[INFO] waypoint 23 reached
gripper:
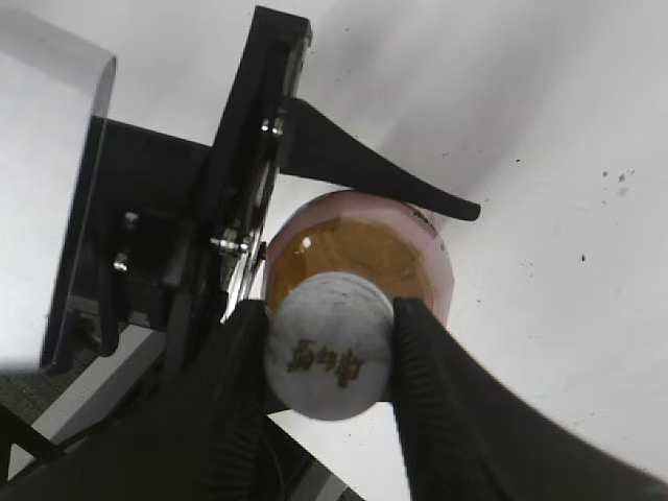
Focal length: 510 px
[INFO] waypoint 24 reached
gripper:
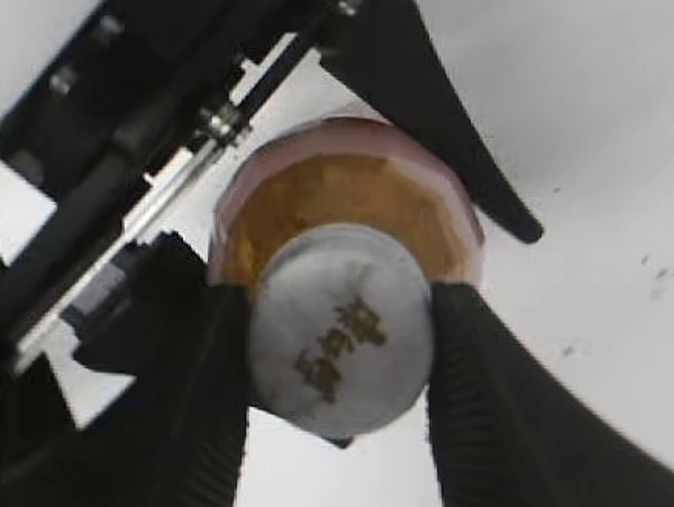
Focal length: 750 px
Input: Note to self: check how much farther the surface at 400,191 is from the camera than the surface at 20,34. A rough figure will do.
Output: The surface at 400,191 is 6 centimetres farther back.
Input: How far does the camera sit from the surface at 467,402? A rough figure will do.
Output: It's roughly 9 centimetres from the lens.
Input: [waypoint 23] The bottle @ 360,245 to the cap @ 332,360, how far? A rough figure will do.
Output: Just about 4 centimetres.
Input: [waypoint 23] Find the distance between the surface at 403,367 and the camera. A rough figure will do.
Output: Looks like 10 centimetres.
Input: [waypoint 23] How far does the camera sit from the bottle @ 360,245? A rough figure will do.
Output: The camera is 14 centimetres from the bottle @ 360,245.
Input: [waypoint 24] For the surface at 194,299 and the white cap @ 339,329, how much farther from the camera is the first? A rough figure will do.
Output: The gap is 6 centimetres.
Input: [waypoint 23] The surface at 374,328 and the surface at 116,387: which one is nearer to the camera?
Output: The surface at 374,328 is nearer the lens.
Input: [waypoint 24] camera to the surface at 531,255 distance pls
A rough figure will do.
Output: Roughly 33 centimetres.
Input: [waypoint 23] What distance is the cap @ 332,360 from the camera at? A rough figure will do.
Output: 10 centimetres, roughly.
